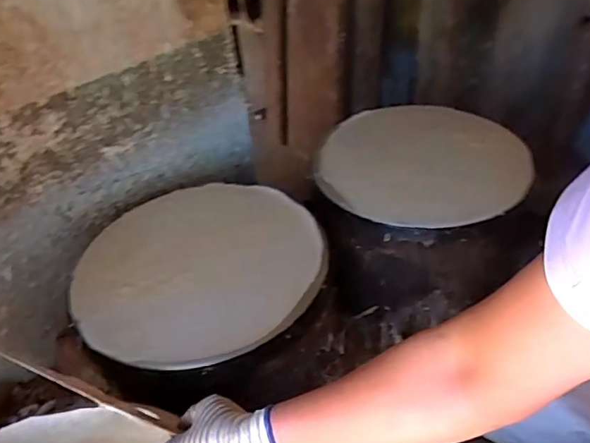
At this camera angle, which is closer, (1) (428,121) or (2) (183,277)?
(2) (183,277)

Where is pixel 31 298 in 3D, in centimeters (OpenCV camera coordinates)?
(-48.7, 14.4, 97.5)

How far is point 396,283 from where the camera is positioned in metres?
0.929

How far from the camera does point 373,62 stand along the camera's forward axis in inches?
77.27

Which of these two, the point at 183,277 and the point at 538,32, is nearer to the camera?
the point at 183,277

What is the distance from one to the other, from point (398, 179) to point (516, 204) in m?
0.192

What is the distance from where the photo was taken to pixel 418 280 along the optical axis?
92.3 cm

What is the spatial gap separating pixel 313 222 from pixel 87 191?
421 mm

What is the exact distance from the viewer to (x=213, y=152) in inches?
42.96

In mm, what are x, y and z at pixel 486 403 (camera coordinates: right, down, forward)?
(133, 126, 356)

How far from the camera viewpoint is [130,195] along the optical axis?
1.012 metres

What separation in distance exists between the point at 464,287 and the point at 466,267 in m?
0.059

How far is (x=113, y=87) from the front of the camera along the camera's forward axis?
894mm

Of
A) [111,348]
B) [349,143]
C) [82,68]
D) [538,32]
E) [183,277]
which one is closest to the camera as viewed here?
[111,348]

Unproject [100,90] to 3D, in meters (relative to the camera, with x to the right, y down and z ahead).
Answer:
(-0.317, -0.212, 0.885)

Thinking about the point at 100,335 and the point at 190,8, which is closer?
the point at 100,335

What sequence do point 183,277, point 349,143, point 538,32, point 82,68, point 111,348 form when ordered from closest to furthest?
point 111,348 → point 183,277 → point 82,68 → point 349,143 → point 538,32

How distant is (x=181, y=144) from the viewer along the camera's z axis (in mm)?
1033

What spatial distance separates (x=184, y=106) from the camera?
998 mm

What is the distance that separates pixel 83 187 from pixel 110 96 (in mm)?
164

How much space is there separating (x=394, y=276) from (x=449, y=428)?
54.8 centimetres

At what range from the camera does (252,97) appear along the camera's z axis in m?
2.761

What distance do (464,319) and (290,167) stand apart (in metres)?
1.984
